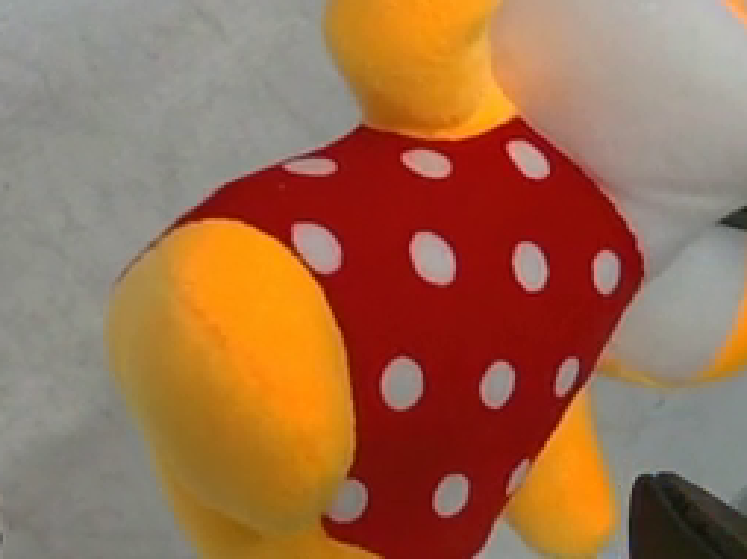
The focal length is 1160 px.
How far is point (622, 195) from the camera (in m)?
0.20
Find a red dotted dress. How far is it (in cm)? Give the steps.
Position in the image: (474, 266)
Edges: (360, 131), (523, 474)
Size in pixels = sqrt((523 - 360)^2 + (474 - 131)^2) = 380 px
True size ≈ 6.4 cm
Distance = focal length * true size / size in pixels = 1160 * 6.4 / 380 = 19.5 cm
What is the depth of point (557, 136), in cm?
19.8
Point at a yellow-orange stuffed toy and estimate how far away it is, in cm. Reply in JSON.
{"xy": [357, 345], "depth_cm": 16.5}
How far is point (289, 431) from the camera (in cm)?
14.7
